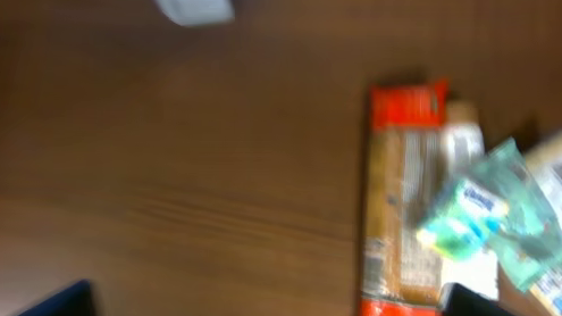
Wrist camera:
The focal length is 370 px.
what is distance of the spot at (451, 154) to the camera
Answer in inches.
about 15.6 inches

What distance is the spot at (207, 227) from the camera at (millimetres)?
about 457 millimetres

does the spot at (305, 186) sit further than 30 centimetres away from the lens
yes

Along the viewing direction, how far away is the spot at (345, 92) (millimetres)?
about 477 millimetres

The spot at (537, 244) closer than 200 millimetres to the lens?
no

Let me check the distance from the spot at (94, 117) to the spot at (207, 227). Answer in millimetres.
about 231 millimetres

